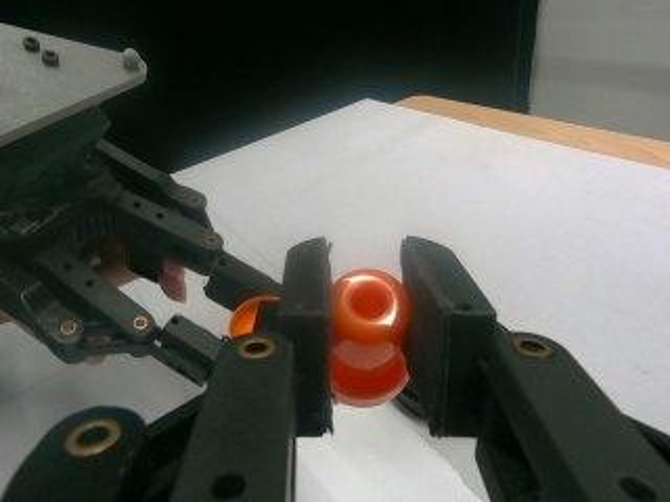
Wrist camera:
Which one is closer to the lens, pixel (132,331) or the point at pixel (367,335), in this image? the point at pixel (367,335)
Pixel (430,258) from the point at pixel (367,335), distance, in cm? 2.0 centimetres
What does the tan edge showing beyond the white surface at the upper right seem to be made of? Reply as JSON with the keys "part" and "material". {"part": "tan edge", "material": "wood or a wood-look material"}
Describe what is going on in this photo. Two black gripper fingers in the foreground are closed around a shiny rounded object over a pale work surface. A second black gripper reaches in from the left, with a person's fingers partly visible behind it. The background is mostly dark, with a lighter grey area at the upper right.
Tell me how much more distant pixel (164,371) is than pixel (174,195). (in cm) 7.7 centimetres
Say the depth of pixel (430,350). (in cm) 7.8 centimetres
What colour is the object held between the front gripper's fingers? It is orange.
